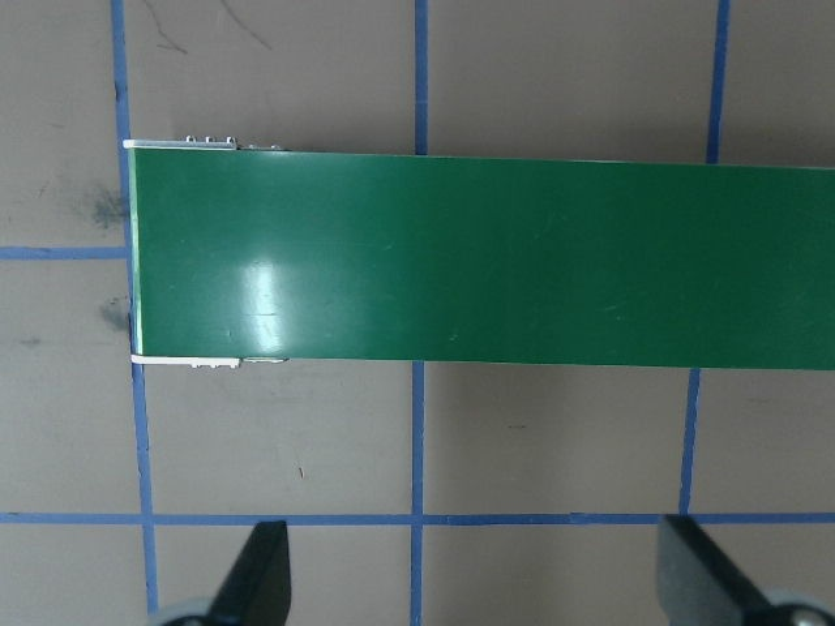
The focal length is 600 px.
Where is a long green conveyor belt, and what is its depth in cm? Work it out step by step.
Location: (274, 254)
Edge pixels: (480, 360), (484, 159)
Size in pixels = √((484 - 480)² + (360 - 159)²) = 201 px
Actual size ≈ 14.6 cm
Distance from the camera = focal length × actual size / size in pixels = 600 × 14.6 / 201 = 43.6 cm
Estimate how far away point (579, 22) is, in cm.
48.4
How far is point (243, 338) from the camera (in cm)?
44.4
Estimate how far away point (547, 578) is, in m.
0.550
